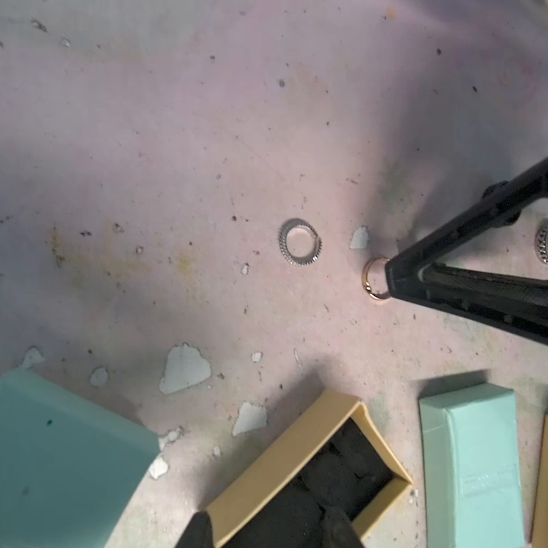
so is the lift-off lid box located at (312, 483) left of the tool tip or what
No
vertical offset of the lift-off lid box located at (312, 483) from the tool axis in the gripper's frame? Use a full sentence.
The up/down offset of the lift-off lid box located at (312, 483) from the tool axis, in the gripper frame, is 3.5 centimeters down.
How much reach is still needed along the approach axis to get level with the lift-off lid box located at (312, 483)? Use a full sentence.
Projected onto the approach axis, the distance from the fingertips to the lift-off lid box located at (312, 483) comes to 3.8 centimeters.
